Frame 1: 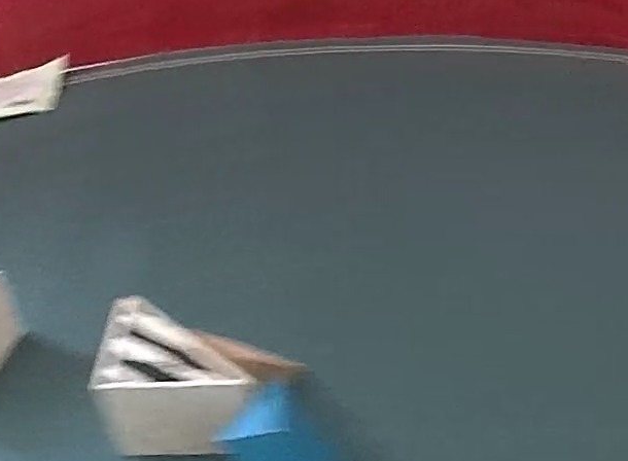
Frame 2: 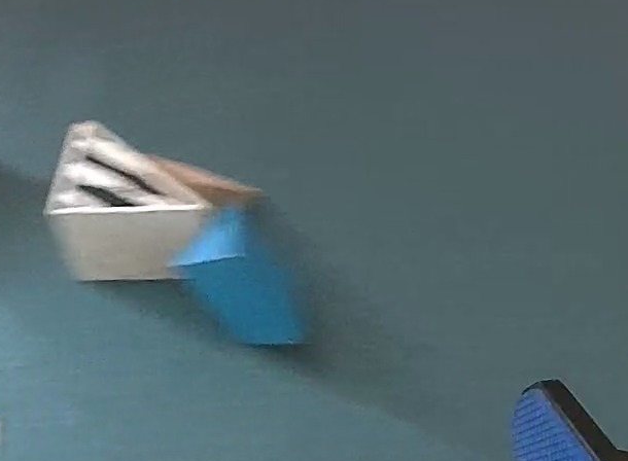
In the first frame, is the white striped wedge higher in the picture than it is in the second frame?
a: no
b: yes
a
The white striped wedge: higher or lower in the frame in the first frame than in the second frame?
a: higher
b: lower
b
